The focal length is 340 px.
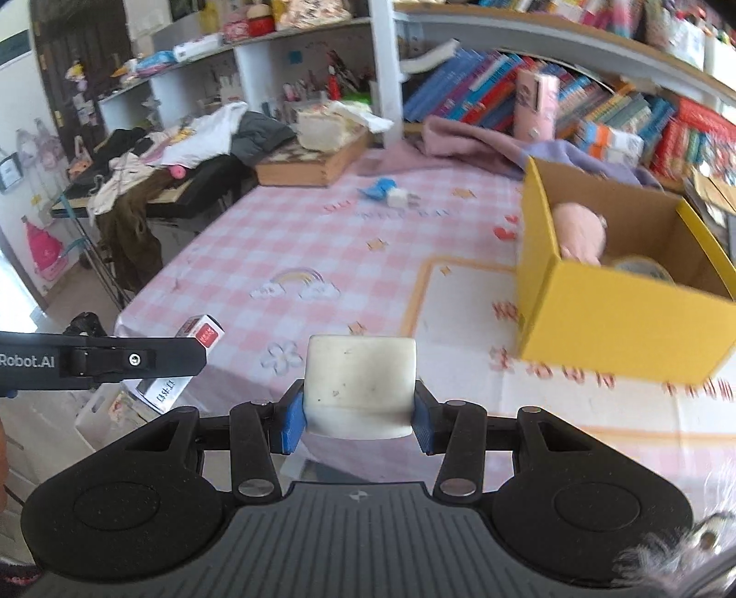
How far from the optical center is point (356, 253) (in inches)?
17.00

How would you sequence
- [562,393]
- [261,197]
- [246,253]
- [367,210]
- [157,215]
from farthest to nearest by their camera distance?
[157,215] > [261,197] > [367,210] > [246,253] > [562,393]

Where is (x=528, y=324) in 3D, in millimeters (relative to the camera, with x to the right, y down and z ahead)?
(145, 15, 265)

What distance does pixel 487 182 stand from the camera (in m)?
0.554

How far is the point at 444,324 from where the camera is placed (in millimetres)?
335

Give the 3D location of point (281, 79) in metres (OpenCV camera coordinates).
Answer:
(-0.231, -0.699, 0.873)

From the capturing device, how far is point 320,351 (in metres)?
0.140

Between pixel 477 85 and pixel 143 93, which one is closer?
pixel 477 85

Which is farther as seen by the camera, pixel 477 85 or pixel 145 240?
pixel 145 240

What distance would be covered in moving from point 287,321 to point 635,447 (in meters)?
0.367

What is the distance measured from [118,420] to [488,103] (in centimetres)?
150.8

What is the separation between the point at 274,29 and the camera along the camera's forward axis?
0.628 meters

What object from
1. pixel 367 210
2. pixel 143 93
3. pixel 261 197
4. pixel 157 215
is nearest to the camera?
pixel 367 210

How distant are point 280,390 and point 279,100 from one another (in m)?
0.907

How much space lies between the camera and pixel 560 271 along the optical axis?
213mm

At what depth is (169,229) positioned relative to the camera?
1.206 meters

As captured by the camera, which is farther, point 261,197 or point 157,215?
point 157,215

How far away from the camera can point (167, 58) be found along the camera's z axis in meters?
0.766

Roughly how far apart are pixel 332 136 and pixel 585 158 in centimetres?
47.7

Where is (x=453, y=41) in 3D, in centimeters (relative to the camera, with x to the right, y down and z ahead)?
(20.0, -54.5, 53.0)

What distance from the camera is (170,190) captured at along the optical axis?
665 mm

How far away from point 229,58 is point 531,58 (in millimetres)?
971

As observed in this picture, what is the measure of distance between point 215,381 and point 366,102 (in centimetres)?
70.4
